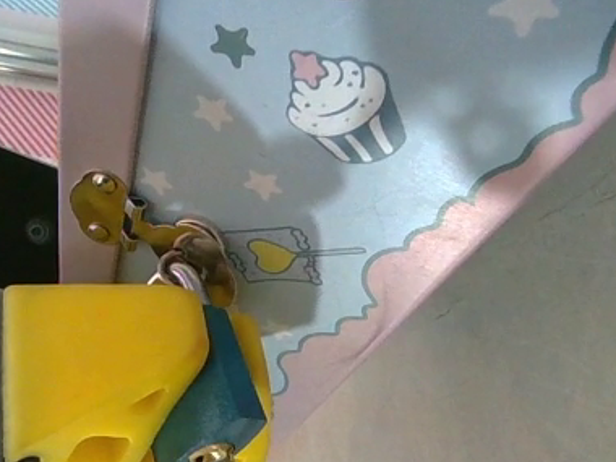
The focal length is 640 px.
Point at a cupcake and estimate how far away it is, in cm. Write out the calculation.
Position in the image: (342, 104)
Edge pixels: (291, 105), (396, 111)
Size in the image = sqrt((396 - 291)^2 + (111 - 105)^2) = 105 px
Real size: about 1.5 cm
Distance = focal length * real size / size in the image = 640 * 1.5 / 105 = 9.1 cm
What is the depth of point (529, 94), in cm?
7.8
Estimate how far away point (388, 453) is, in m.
0.239
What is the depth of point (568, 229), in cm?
16.3
